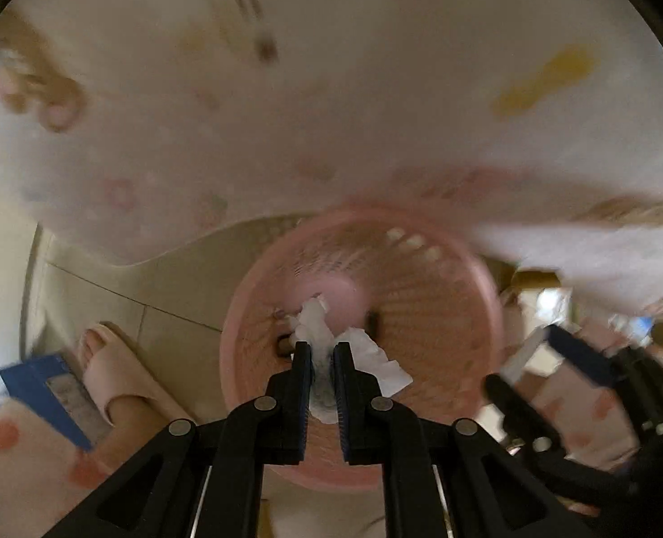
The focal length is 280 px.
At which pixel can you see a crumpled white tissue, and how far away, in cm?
[365, 352], 16.2 cm

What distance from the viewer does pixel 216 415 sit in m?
0.36

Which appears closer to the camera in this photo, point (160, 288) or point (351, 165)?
point (351, 165)

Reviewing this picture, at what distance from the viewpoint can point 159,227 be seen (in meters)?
0.16

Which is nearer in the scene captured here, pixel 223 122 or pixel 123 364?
pixel 223 122

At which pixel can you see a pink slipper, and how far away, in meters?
(109, 366), 0.275 meters

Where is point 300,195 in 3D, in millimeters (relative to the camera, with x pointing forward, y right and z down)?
(167, -19, -46)

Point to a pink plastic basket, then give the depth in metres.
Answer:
(433, 294), 0.282 metres

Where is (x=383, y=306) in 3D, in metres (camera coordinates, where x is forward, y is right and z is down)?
(0.385, 0.074, 0.053)

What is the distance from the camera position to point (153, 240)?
0.17 metres

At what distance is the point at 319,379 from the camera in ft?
0.37

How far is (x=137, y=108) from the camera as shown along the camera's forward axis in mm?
69

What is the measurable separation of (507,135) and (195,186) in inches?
6.06

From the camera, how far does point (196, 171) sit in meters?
0.13

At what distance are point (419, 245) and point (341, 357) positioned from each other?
0.538 feet

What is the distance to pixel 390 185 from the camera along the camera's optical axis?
140mm

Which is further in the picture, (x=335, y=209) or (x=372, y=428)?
(x=335, y=209)

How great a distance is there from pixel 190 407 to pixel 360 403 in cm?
39.7

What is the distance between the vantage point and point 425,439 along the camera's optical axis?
6.0 centimetres

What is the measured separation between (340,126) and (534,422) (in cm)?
14.1
